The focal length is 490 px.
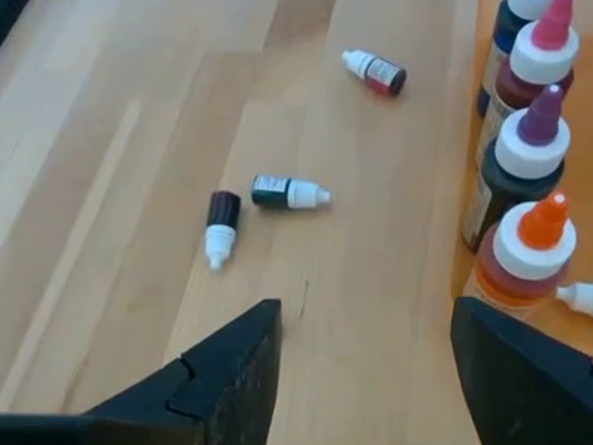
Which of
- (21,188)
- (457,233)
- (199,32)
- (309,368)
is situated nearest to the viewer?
(309,368)

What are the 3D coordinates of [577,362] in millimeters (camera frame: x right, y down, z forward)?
(43, 21, 71)

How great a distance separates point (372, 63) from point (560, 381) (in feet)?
0.997

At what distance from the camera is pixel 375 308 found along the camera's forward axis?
273mm

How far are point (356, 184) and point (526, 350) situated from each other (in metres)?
0.243

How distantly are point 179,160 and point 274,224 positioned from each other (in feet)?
0.292

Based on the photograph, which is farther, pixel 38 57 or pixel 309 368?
pixel 38 57

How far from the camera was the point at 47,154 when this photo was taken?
0.367 meters

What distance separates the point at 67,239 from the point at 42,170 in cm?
6.8

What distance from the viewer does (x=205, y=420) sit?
0.060 metres

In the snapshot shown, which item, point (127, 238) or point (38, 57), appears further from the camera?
point (38, 57)

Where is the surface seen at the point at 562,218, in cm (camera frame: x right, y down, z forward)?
(9.3, -0.1, 16.6)

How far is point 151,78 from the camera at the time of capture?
38.8 cm

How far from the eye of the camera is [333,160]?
325 millimetres

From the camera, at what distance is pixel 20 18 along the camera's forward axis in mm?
452

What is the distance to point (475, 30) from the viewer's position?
0.360 metres

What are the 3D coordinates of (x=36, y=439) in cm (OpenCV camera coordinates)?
(-1.9, 1.6, 3.6)

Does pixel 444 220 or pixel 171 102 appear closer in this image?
pixel 444 220

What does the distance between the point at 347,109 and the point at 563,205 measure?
20.2cm

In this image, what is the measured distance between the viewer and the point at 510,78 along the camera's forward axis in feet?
0.763

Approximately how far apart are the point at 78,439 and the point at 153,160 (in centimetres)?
33.0

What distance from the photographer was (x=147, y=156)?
0.352 meters

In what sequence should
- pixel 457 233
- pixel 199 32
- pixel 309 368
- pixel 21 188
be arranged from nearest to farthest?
pixel 309 368
pixel 457 233
pixel 21 188
pixel 199 32
